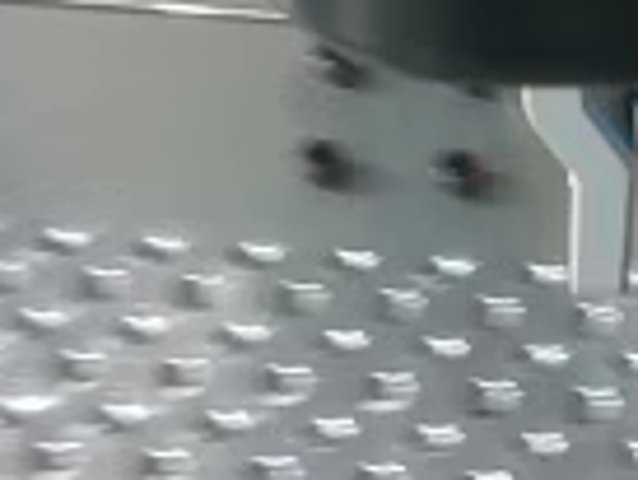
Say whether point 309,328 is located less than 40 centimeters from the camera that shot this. Yep.
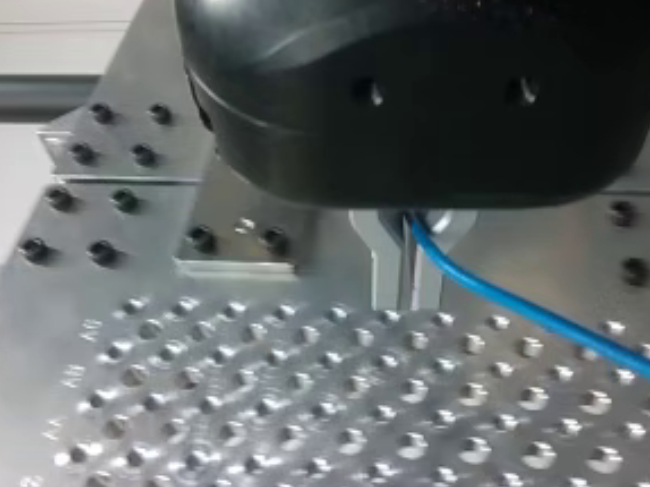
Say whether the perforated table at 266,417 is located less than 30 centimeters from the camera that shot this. Yep.
